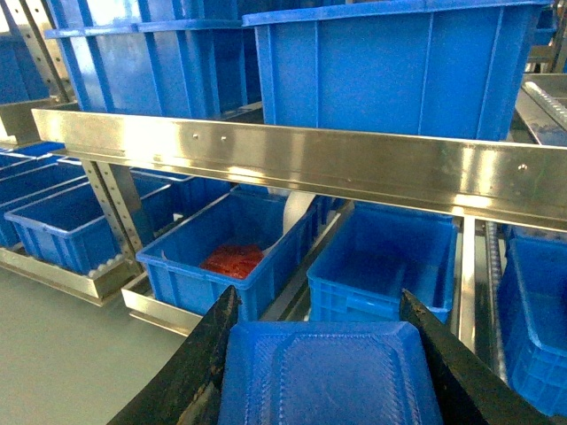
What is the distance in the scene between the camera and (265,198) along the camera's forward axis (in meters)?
1.30

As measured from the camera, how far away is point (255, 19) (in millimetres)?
466

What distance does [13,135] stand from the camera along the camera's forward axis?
0.87m

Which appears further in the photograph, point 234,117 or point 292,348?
point 234,117

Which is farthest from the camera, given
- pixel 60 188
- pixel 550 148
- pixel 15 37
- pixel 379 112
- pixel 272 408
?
pixel 60 188

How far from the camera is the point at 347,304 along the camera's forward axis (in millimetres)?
813

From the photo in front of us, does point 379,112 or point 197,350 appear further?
point 379,112

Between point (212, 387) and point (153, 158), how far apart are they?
26.54 inches

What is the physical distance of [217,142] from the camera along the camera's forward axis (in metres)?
0.59

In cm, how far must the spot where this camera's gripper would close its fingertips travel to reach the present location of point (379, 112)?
41.1

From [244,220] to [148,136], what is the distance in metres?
0.74

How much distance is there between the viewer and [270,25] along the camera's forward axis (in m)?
0.47

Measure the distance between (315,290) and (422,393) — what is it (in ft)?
2.61

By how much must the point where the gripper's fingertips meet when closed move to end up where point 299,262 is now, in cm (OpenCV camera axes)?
(2.1, 11.8, 106.2)

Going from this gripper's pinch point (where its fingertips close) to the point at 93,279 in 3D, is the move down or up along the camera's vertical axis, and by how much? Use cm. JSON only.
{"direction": "down", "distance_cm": 16.8}

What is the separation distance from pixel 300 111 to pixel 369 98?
101 mm

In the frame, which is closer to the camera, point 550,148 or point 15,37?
point 550,148

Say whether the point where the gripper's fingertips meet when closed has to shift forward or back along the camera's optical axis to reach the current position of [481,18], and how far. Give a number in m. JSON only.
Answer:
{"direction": "forward", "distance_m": 0.271}

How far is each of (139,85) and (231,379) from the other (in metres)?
0.69

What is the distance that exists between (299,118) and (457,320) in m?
0.74

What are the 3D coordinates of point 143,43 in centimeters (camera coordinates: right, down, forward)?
(-24.7, -29.9, 59.9)

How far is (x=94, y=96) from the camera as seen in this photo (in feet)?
2.33

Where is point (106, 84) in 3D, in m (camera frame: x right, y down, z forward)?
(-0.352, -0.261, 0.681)

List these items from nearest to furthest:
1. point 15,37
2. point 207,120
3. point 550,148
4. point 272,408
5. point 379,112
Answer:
1. point 272,408
2. point 550,148
3. point 379,112
4. point 207,120
5. point 15,37

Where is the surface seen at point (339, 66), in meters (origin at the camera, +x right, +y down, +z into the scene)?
(0.064, -0.197, 0.455)

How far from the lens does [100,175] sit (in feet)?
3.36

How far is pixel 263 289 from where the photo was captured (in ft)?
3.09
